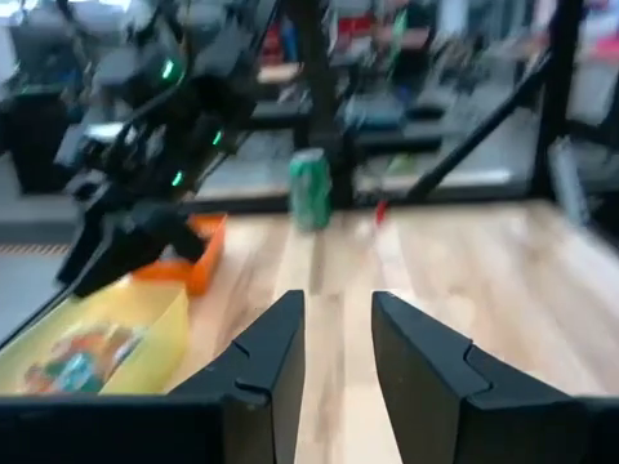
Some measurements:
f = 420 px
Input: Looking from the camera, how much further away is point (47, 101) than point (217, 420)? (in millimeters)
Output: About 3627mm.
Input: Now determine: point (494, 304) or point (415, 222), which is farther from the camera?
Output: That's point (415, 222).
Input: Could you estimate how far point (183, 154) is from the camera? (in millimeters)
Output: The camera is 387mm from point (183, 154).
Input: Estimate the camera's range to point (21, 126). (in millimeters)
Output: Estimated at 3737mm.
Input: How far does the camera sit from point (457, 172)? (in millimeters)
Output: Maybe 865mm.
